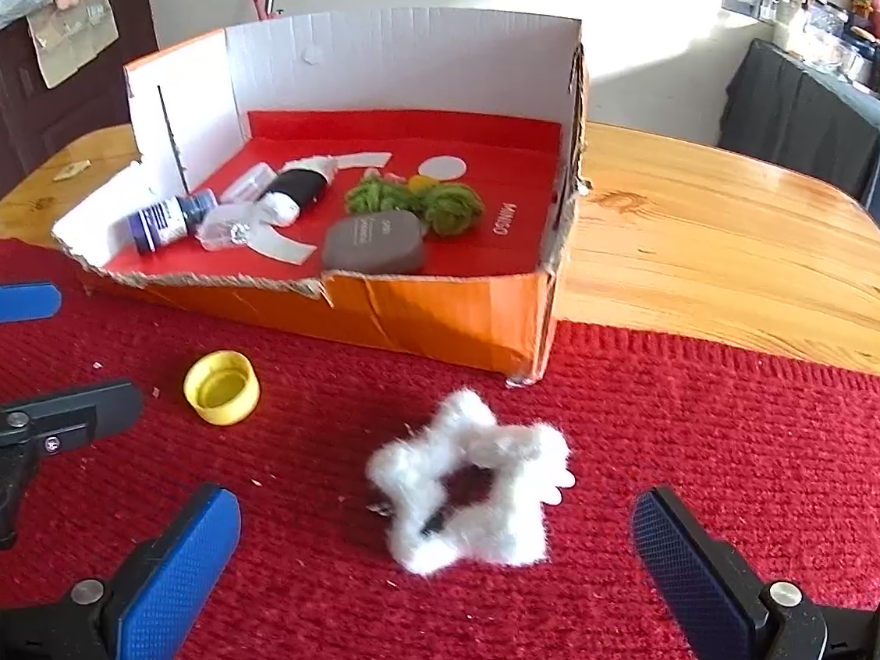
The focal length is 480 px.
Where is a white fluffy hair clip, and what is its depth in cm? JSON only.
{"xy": [504, 528], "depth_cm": 13.3}
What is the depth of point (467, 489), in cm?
15.5
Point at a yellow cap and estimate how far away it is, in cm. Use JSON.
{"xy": [222, 387], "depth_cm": 19.1}
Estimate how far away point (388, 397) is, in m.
0.19
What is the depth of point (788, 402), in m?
0.18
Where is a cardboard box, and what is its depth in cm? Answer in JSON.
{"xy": [408, 84], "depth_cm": 31.1}
